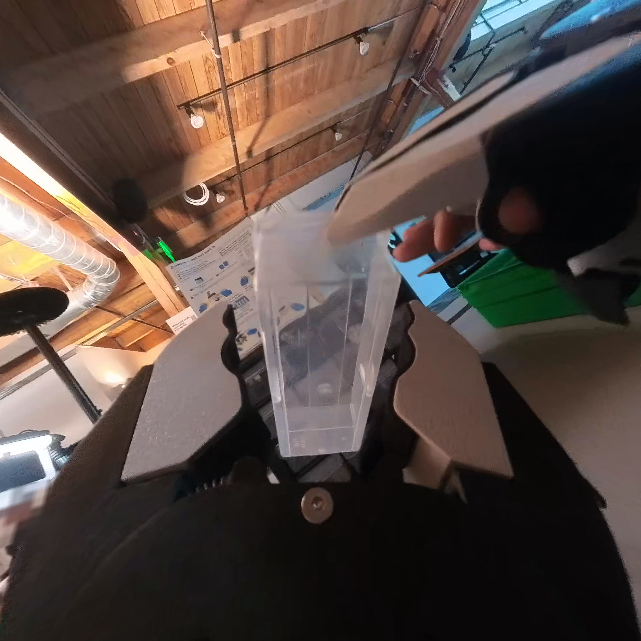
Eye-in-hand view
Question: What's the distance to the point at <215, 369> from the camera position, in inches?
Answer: 3.3 in

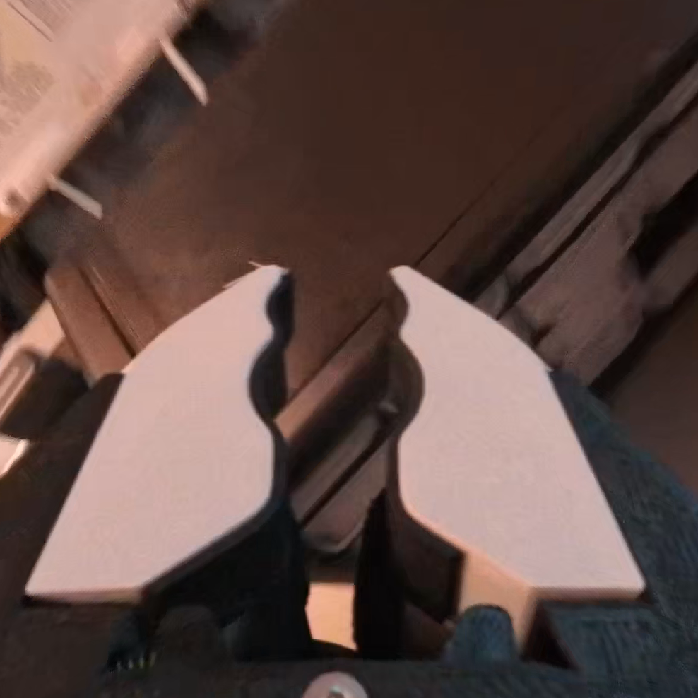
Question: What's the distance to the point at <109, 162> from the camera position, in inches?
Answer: 77.7 in

